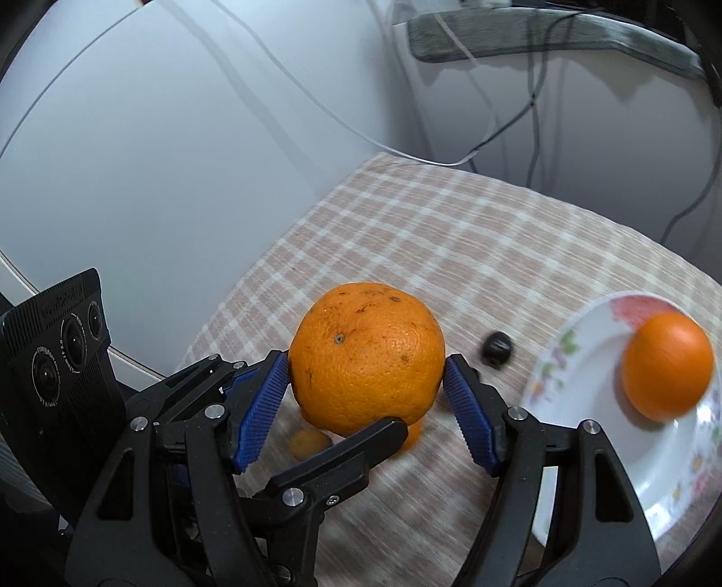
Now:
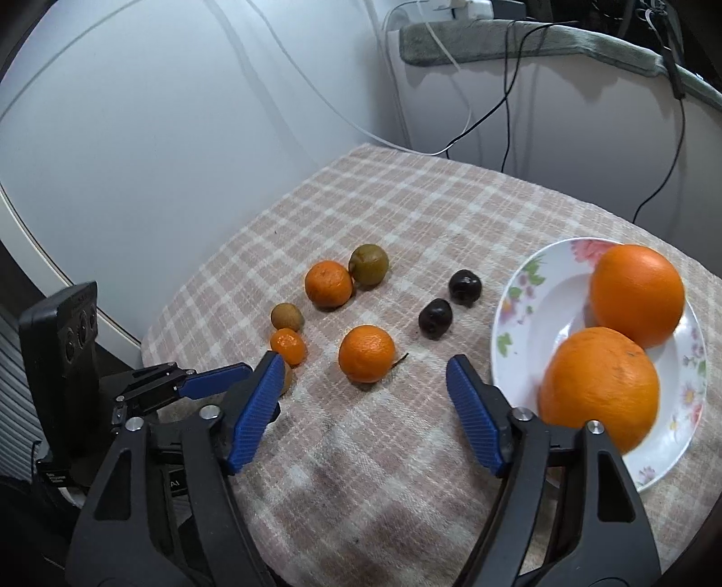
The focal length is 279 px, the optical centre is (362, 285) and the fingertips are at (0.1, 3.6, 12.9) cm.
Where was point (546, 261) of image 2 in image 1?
[583, 328]
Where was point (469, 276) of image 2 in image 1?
[501, 339]
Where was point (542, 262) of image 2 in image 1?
[578, 329]
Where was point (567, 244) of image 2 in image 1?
[607, 303]
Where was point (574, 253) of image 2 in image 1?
[612, 312]
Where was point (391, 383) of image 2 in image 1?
[419, 451]
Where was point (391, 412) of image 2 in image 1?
[418, 478]
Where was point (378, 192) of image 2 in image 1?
[401, 220]
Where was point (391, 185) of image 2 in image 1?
[414, 210]
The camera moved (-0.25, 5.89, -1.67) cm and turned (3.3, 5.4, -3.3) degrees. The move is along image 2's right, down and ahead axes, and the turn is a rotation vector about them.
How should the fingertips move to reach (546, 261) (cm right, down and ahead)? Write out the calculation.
In image 1: (583, 328)
Lens distortion: too large to triangulate
Depth ≈ 16.2 cm
Right of the camera ≈ 12.7 cm
Down from the camera ≈ -1.6 cm
From the fingertips = (right, down, depth) - fingertips = (12.7, -1.6, 16.2) - (0.1, 3.6, 12.9) = (12.6, -5.2, 3.3) cm
Between the fingers? no
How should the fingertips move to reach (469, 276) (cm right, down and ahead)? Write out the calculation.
In image 1: (501, 339)
Lens distortion: too large to triangulate
Depth ≈ 18.8 cm
Right of the camera ≈ 7.6 cm
Down from the camera ≈ -0.6 cm
From the fingertips = (right, down, depth) - fingertips = (7.6, -0.6, 18.8) - (0.1, 3.6, 12.9) = (7.5, -4.2, 5.9) cm
Between the fingers? no
